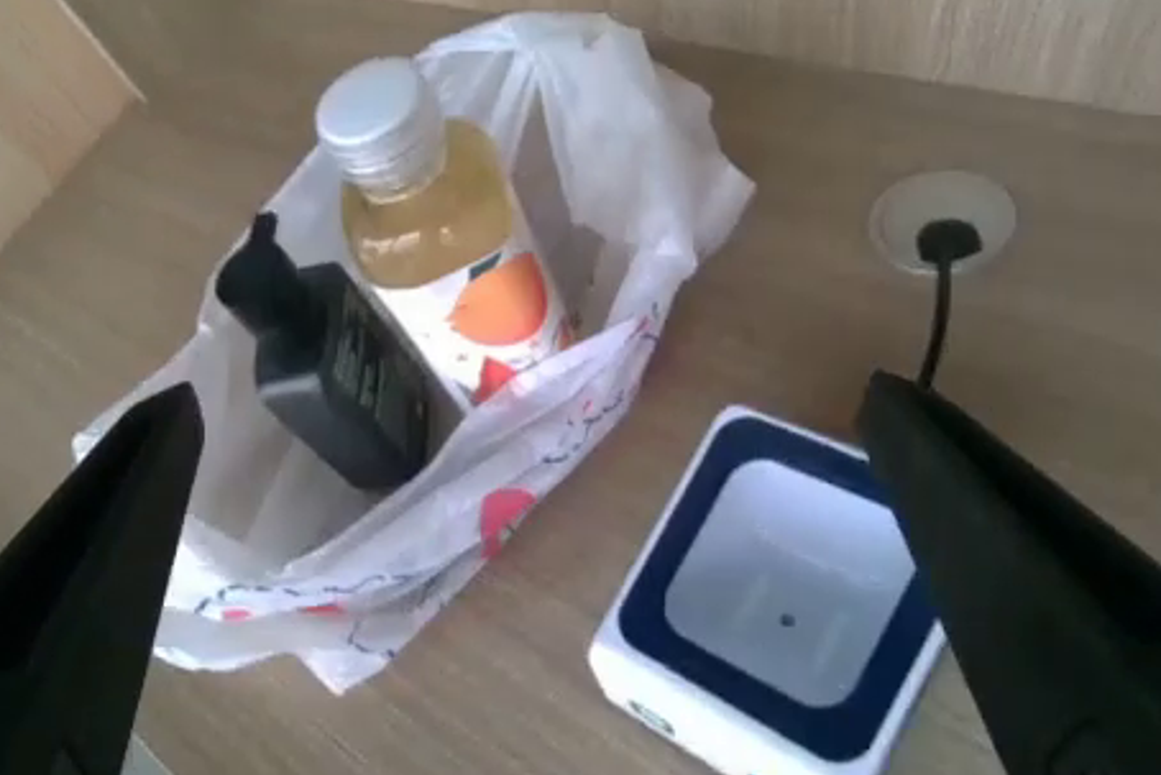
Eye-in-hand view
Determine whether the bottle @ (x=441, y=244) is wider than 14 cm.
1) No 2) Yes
1
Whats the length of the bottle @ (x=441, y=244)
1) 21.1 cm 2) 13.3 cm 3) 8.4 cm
2
